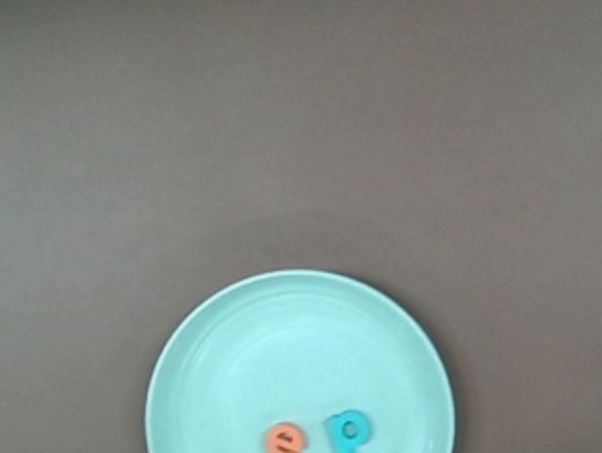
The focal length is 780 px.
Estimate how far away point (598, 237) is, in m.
0.513
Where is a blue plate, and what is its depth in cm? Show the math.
Pixel: (297, 365)
Edges: (146, 422), (453, 422)
Size in the image = 453 - 146 = 307 px
Real size ≈ 19.9 cm
Depth = focal length · real size / size in the image = 780 · 19.9 / 307 = 50.6 cm
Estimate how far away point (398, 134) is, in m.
0.513
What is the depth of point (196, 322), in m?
0.504
